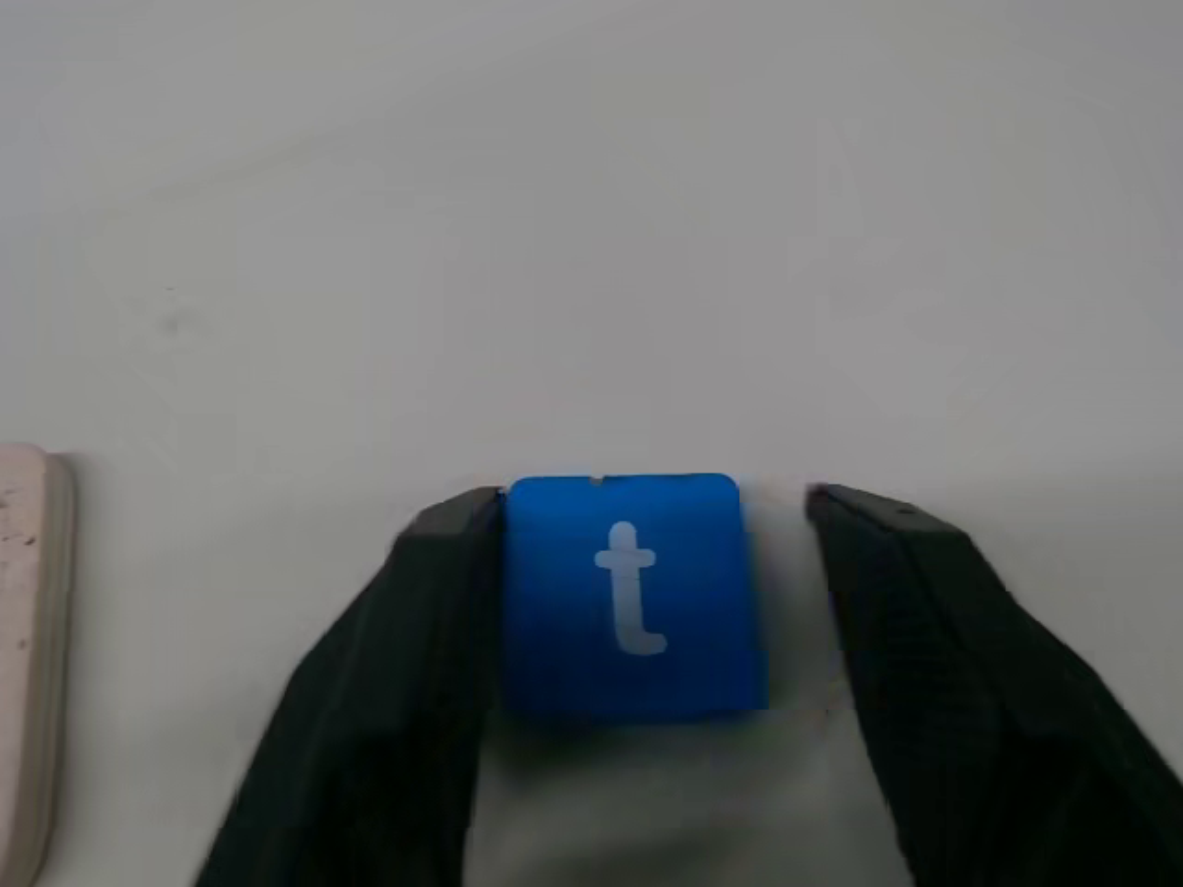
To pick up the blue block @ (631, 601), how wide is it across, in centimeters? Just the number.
3.1
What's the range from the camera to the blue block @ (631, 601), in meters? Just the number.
0.091
